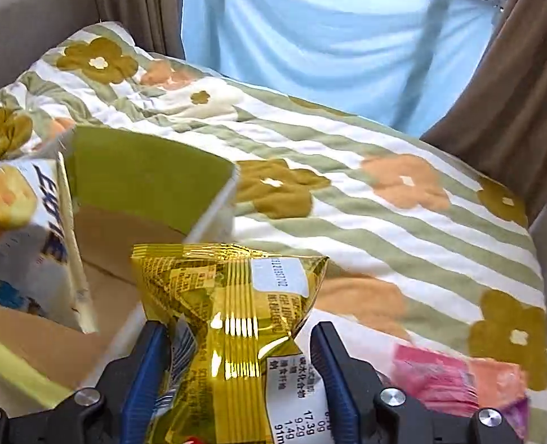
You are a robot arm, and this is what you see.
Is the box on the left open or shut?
Open
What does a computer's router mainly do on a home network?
Directs data between devices and the internet
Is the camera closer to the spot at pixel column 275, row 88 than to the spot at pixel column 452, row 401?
no
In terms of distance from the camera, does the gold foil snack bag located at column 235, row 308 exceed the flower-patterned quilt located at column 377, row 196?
no
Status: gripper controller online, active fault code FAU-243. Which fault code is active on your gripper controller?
FAU-243
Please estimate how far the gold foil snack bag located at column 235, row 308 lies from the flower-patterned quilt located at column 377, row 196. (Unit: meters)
The distance separating the gold foil snack bag located at column 235, row 308 and the flower-patterned quilt located at column 377, row 196 is roughly 0.846m.
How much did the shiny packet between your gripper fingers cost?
I can't tell its price from the photo.
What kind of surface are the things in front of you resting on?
They are on a striped cloth with a flower pattern, like a bedspread.
